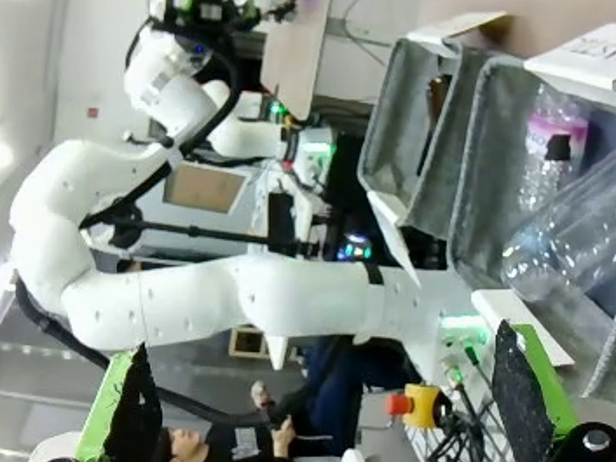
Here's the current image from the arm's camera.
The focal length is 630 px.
**What's the range from the camera to the surface at (290,276)? Roughly is fine.**
About 90 centimetres

**What's the range from the camera to the surface at (487,337)? Roughly is fine.**
About 91 centimetres

**What's the range from the camera to the surface at (571,206)? Roughly is fine.**
About 55 centimetres

**What's the range from the camera to the surface at (428,37)? Roughly is fine.**
About 76 centimetres

**What's the range from the camera to the surface at (149,86)? Roughly is fine.**
About 104 centimetres

**What's the range from the camera to the surface at (489,105)? Roughly is fine.**
About 60 centimetres

